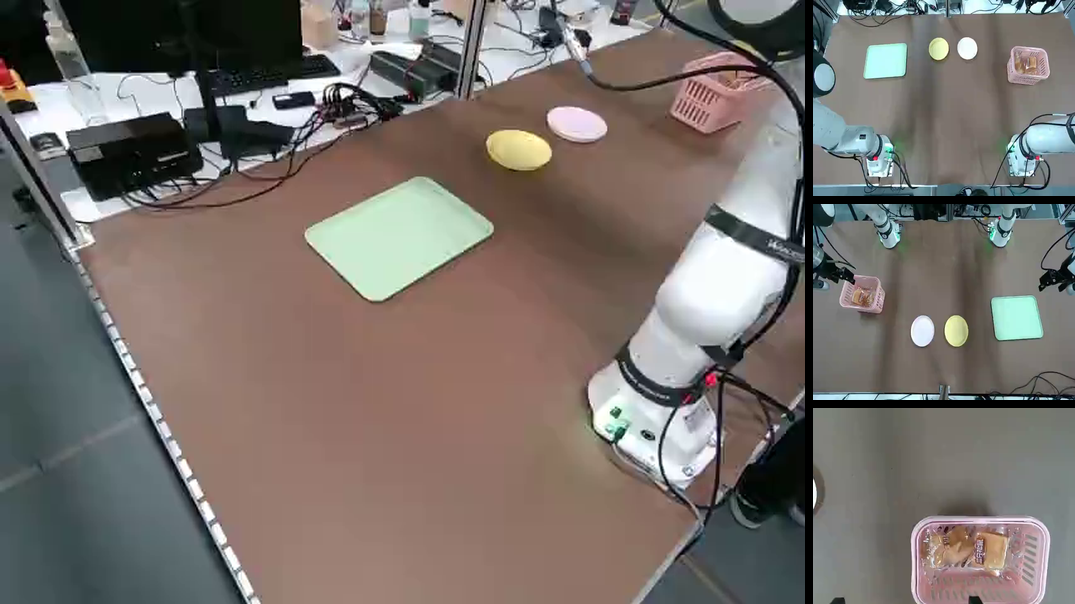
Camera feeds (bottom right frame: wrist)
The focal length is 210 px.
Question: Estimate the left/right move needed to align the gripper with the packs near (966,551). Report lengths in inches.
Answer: Right 4.7 inches

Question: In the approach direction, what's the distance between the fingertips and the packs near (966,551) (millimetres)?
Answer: 360 millimetres

